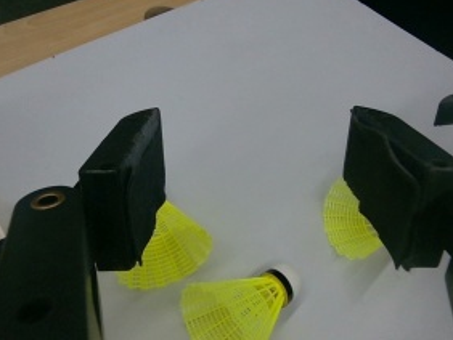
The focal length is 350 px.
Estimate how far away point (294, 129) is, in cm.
35.5
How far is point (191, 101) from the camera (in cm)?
35.3
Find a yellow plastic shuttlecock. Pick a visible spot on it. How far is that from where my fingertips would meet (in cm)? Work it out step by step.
Where the fingertips would meet: at (246, 132), depth ≈ 10.8 cm
Yellow plastic shuttlecock: at (350, 231), depth ≈ 28.9 cm
Forward = object depth - fingertip depth = 28.9 - 10.8 = 18.1 cm
Right of the fingertips ≈ 9.5 cm
Down from the fingertips ≈ 7.5 cm
Distance = √(forward² + right² + down²) = √(18.1² + 9.5² + 7.5²) = 21.8 cm
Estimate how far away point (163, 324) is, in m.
0.235
